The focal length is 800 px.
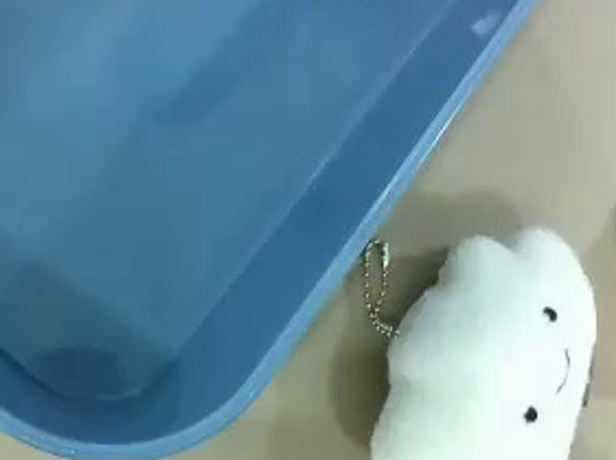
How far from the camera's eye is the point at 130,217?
27.7 cm

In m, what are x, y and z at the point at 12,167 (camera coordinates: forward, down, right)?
(0.274, -0.024, -0.106)

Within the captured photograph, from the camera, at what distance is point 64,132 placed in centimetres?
28.0

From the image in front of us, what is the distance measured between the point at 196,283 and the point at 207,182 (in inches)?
1.45

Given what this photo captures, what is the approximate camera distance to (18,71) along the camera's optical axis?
0.925 ft

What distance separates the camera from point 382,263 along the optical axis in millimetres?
280

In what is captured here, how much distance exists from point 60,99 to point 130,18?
0.042 m

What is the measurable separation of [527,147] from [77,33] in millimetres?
174

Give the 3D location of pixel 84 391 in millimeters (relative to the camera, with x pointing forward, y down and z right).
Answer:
(261, 55, -76)

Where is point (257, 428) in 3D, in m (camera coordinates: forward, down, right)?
(0.258, 0.065, -0.016)

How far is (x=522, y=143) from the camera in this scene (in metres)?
0.294

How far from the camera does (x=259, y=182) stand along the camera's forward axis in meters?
0.287

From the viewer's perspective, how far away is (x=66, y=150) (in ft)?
0.914

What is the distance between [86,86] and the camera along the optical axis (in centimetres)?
28.5

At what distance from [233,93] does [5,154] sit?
0.087 m

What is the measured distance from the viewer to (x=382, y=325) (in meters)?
0.273
